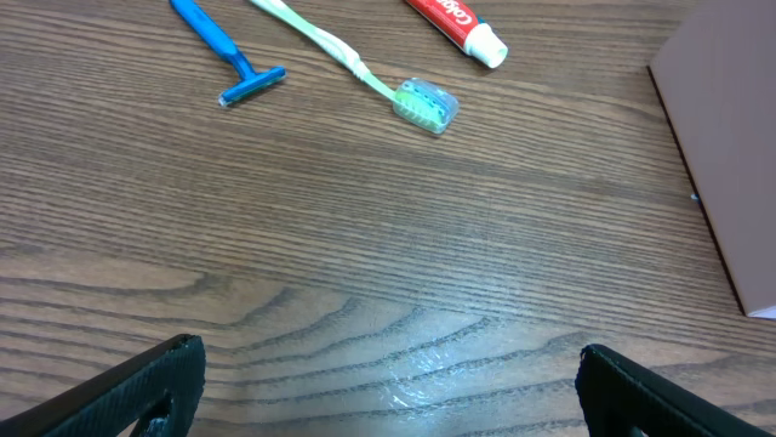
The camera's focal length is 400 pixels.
### From the fingertips, how far forward (along the gripper axis) is the toothbrush at (x=424, y=103) in inches? Leave out the unit.
6.5

### How big a vertical shift, in the gripper's own frame, aims the gripper at the blue razor at (x=255, y=80) in inches? Leave out the unit. Positive means up.
+1.7

### Is the fingertip distance to the toothpaste tube at (x=478, y=37) shorter than 4 inches?
no

### quick check: the toothbrush at (x=424, y=103) left or right of the tool tip
right

### how far forward along the approach axis is the blue razor at (x=255, y=80) relative to the finger tips
Measure in inches. Leave out the unit.
6.7

